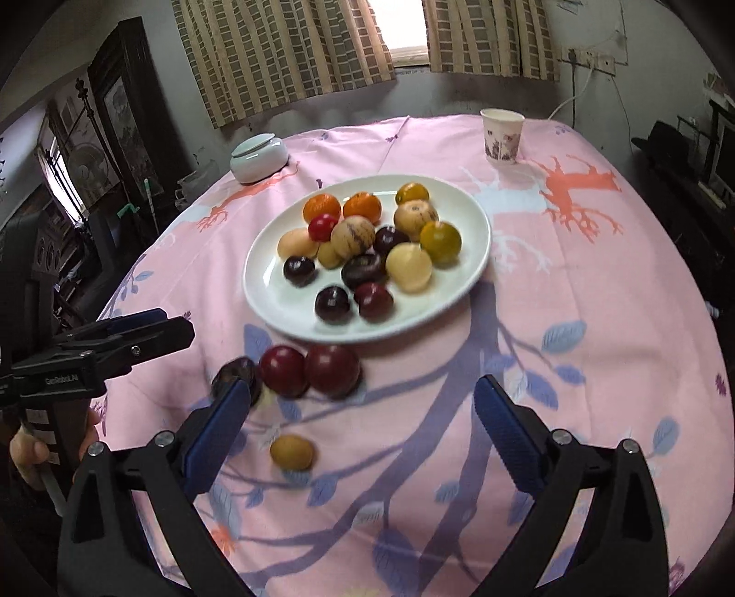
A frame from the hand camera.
The depth of the plate at (276, 299) is 27.3 cm.
The distance separating the plate at (276, 299) and the spot at pixel (425, 325) is roughly 14.7 cm.
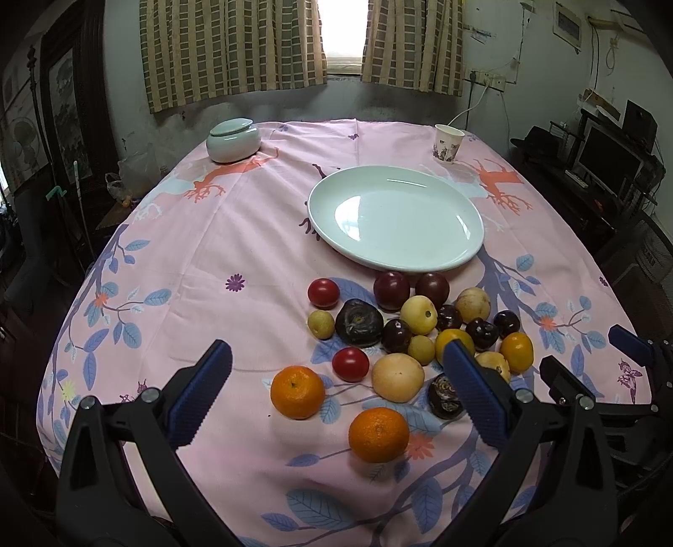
The depth of the pale round fruit at (398, 377) is 19.3 cm.
The distance separating the empty white plate at (395, 216) and the lidded white bowl at (232, 139) is roughly 41.4 cm.
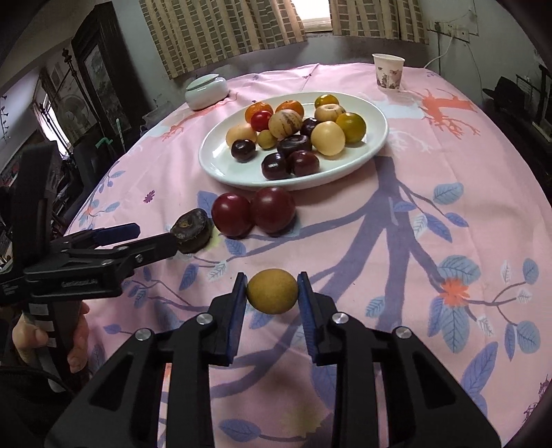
The depth of the spot at pixel (226, 65) is 101.8 cm.
The distance separating the spot at pixel (177, 165) and the spot at pixel (281, 246) is roughly 26.1 cm.
